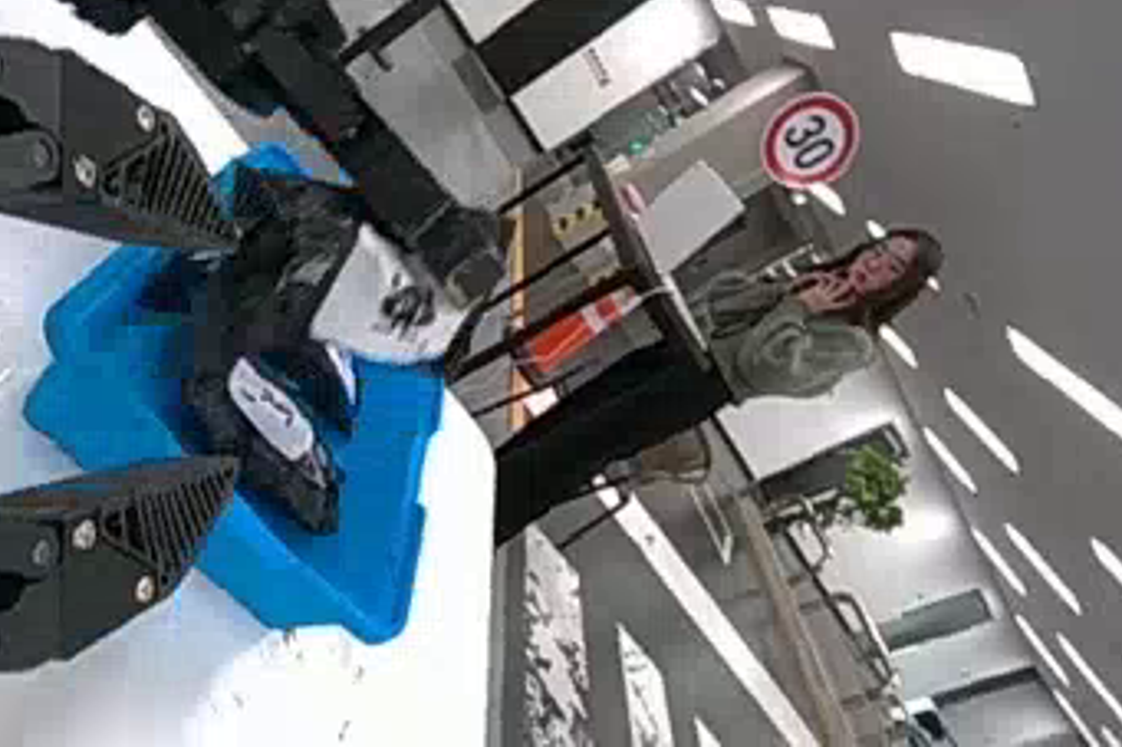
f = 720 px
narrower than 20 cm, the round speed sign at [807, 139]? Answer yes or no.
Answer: no
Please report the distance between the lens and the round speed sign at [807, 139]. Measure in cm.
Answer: 328 cm
